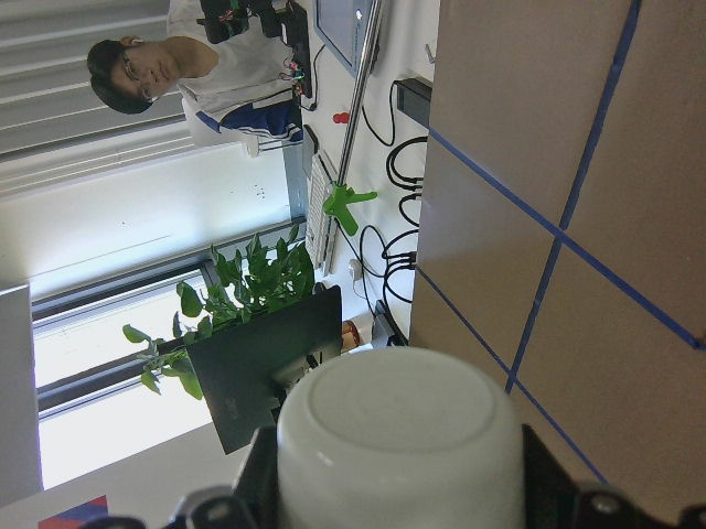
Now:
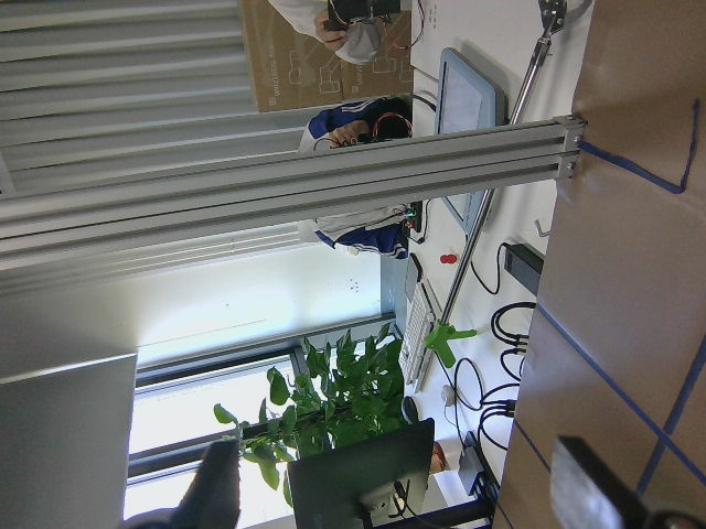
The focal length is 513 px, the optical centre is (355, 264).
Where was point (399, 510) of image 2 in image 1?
hidden
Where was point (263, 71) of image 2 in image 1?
out of view
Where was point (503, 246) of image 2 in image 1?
[394, 85]
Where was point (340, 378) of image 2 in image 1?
[254, 284]
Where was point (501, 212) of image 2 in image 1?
[390, 47]
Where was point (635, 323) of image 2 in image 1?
[528, 117]
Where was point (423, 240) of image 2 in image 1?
[315, 107]
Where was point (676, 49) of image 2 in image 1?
out of view
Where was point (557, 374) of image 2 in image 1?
[454, 203]
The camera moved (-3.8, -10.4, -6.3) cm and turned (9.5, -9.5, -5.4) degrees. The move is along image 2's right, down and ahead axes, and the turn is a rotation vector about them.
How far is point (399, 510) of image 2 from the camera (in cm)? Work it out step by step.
Same point in image 1: hidden, so can't triangulate
Estimated depth: about 121.0 cm
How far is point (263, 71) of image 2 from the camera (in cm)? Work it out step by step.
Same point in image 1: out of view, so can't triangulate
Estimated depth: about 274.8 cm
